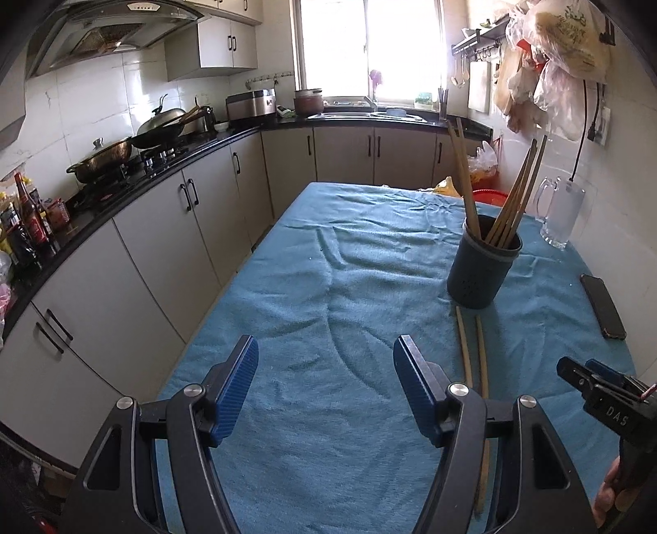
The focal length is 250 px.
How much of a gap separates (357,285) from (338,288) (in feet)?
0.088

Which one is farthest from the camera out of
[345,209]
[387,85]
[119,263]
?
[387,85]

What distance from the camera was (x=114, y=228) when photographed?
0.598 metres

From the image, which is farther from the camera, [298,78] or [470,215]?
[298,78]

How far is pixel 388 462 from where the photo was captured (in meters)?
0.168

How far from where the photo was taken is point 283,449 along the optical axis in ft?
0.592

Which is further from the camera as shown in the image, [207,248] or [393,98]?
[393,98]

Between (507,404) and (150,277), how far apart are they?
1.038 metres

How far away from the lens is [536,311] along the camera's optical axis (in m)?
0.277

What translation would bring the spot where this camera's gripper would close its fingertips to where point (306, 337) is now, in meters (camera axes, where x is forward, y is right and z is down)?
(0.145, -0.022, 0.037)

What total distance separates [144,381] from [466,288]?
43.76 inches

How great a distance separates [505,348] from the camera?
24.2 centimetres

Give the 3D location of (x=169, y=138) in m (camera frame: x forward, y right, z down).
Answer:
(0.951, -0.790, -0.679)

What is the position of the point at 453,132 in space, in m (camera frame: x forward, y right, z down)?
(0.240, 0.152, -0.169)

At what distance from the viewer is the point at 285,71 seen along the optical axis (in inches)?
59.87

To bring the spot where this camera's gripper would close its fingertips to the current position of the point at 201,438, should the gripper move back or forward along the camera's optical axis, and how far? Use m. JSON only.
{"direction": "back", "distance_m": 0.075}

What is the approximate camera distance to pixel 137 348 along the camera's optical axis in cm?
73.3

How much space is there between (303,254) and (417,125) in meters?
1.262

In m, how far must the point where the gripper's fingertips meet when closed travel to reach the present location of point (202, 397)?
0.073

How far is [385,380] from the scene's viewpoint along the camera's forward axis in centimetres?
23.2

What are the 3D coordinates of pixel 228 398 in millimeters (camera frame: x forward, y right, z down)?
(78, -35, 45)

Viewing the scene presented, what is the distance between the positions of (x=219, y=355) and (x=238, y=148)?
1.312m

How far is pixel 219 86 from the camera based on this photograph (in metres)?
1.519

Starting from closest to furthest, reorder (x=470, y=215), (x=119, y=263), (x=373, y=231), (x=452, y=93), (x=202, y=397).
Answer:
(x=202, y=397), (x=470, y=215), (x=373, y=231), (x=119, y=263), (x=452, y=93)

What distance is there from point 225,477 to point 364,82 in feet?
7.335

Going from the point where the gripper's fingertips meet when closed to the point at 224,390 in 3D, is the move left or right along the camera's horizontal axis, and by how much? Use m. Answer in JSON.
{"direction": "left", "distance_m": 0.036}

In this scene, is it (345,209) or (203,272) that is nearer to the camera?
(345,209)
